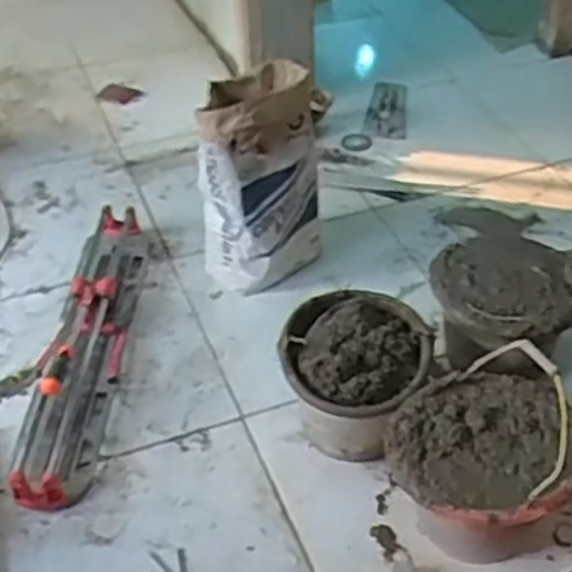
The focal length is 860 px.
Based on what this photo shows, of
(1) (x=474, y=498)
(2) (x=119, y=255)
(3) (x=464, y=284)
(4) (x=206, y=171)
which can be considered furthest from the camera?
(2) (x=119, y=255)

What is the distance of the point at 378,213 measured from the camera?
7.022 ft

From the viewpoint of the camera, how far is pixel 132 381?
1701 millimetres

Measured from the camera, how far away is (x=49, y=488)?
4.769 ft

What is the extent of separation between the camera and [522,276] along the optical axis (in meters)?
1.580

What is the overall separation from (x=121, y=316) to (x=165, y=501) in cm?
49.1

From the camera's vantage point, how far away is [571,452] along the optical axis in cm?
126.7

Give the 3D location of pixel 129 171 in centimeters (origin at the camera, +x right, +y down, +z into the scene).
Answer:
(-42.0, -30.7, 234.6)

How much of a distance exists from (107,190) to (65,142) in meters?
0.346

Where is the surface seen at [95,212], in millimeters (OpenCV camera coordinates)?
(-481, -186, 2213)

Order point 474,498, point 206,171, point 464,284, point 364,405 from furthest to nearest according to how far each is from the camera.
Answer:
1. point 206,171
2. point 464,284
3. point 364,405
4. point 474,498

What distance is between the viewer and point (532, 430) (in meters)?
1.305

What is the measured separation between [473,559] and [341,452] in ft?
0.957

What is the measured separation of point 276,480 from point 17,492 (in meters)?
0.440

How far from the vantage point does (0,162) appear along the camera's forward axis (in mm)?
2396

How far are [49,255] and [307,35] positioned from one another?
1.088 m

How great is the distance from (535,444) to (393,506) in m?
0.287

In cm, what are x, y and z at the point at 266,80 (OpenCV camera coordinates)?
(-4.2, -45.1, 191.6)

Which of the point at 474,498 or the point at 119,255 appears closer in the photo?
the point at 474,498

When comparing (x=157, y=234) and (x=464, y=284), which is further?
(x=157, y=234)

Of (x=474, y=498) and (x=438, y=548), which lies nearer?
(x=474, y=498)

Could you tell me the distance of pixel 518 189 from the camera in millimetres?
2203

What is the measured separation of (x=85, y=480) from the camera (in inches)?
59.25
